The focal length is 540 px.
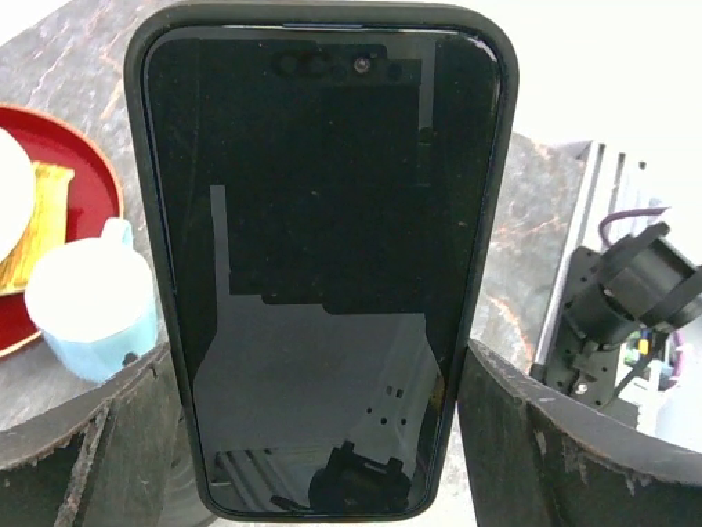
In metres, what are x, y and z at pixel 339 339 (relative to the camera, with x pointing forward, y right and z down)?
(0.134, -0.003, 0.019)

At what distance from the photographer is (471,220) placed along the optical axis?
0.120 meters

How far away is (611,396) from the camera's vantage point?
0.535 m

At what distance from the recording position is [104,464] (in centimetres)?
8.7

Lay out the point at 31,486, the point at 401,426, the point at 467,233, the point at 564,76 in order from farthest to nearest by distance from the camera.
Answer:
the point at 564,76, the point at 401,426, the point at 467,233, the point at 31,486

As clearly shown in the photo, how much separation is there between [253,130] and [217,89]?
0.033 ft

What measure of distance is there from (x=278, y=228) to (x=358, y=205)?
0.018 metres

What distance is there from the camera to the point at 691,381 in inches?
22.83

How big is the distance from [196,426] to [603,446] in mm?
107

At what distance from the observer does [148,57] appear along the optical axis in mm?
99

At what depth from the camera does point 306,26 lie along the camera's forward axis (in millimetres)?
99

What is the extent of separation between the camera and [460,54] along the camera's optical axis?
0.103 m

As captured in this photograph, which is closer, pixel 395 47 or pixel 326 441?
pixel 395 47

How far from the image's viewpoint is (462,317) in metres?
0.133

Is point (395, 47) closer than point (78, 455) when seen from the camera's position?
No

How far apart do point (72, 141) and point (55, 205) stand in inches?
3.81

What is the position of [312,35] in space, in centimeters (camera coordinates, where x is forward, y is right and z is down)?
(9.9, -0.7, -4.1)

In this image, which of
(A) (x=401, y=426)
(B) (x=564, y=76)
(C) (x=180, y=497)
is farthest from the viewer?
(B) (x=564, y=76)

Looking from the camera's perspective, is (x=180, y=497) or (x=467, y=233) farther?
(x=180, y=497)

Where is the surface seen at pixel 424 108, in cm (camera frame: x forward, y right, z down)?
(10.7, 1.4, -3.0)

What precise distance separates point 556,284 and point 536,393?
0.544m

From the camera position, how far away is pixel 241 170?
112 millimetres

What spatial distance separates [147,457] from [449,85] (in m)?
0.096
